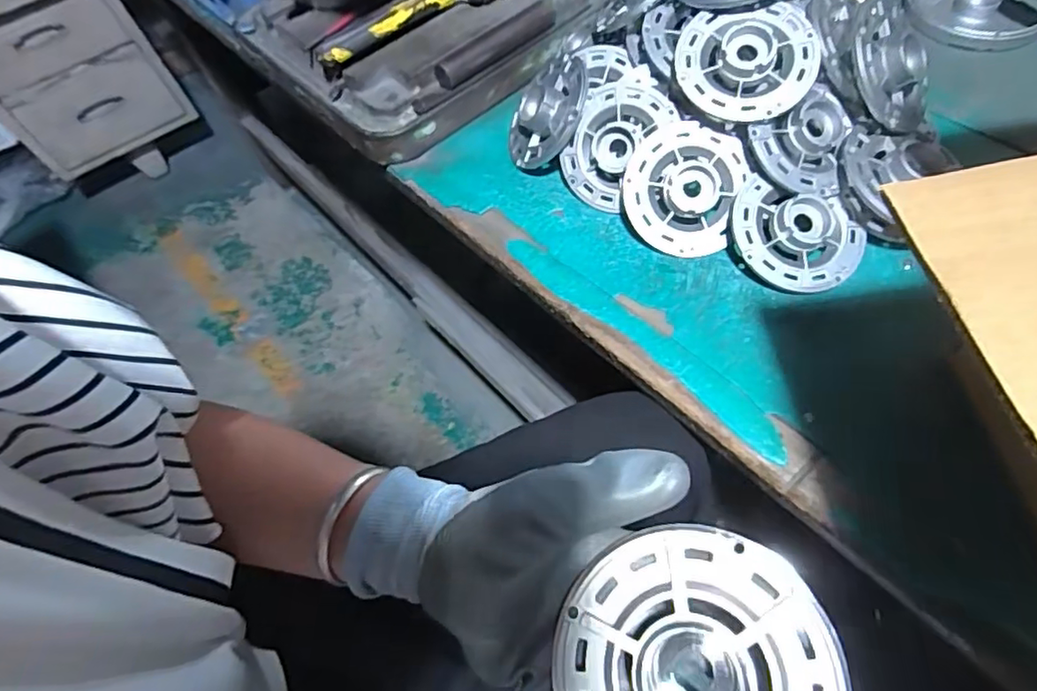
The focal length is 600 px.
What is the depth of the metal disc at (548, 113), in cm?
56.9
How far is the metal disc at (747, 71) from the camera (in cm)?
48.3
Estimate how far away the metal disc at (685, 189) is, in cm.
51.1
